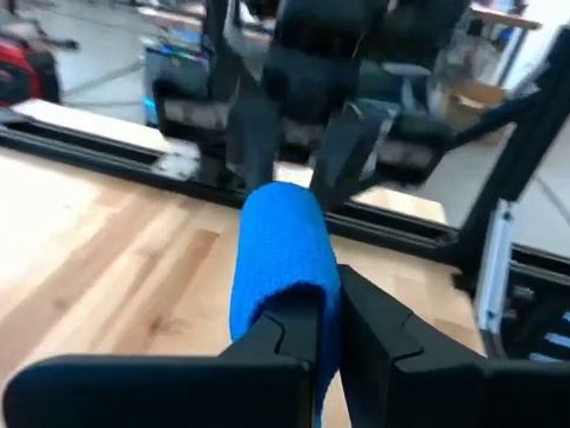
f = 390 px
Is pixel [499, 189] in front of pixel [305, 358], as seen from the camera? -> no
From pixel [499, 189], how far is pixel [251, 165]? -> 36.9 centimeters
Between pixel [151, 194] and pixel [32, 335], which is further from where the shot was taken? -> pixel [151, 194]
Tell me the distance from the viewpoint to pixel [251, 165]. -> 21.1 centimeters
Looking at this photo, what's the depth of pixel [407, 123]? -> 22.4 centimeters
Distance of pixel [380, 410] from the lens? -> 6.4 centimeters
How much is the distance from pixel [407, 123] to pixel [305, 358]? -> 19.5 centimeters
